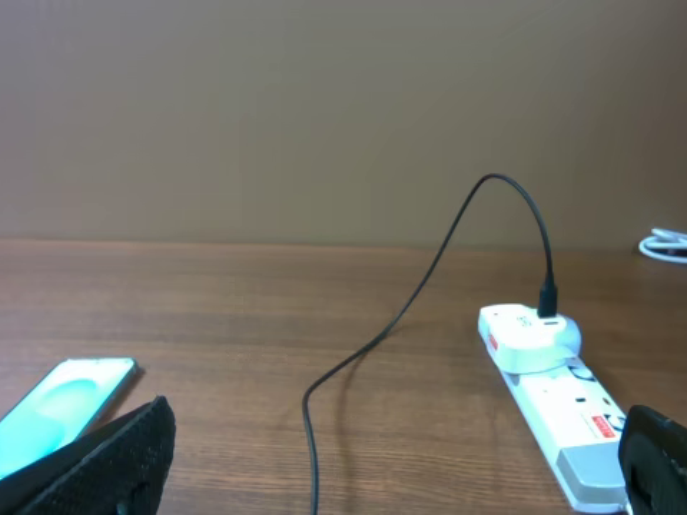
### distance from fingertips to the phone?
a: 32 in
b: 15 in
b

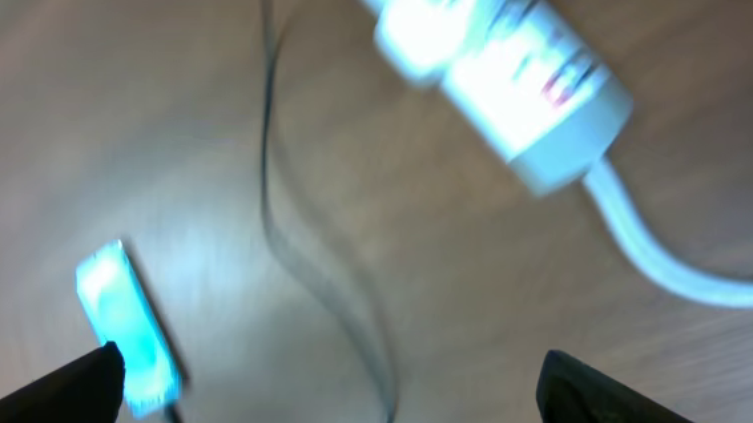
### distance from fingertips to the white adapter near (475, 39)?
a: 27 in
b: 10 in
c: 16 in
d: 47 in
b

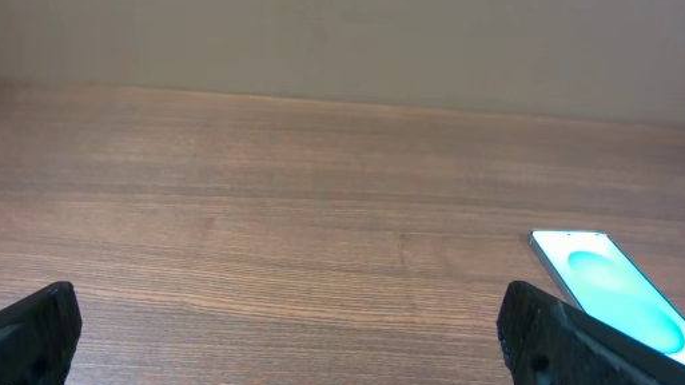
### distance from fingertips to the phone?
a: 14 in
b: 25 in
a

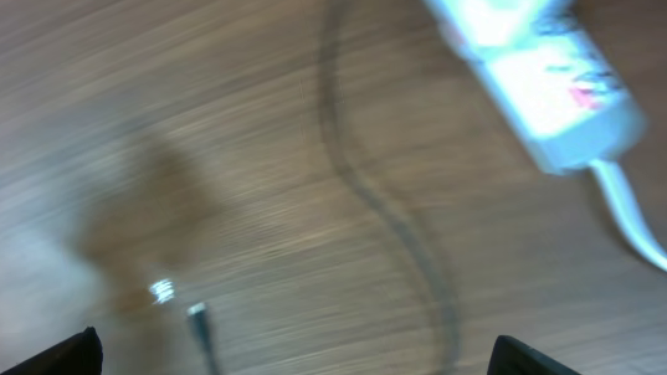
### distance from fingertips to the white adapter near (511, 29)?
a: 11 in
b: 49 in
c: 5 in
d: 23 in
a

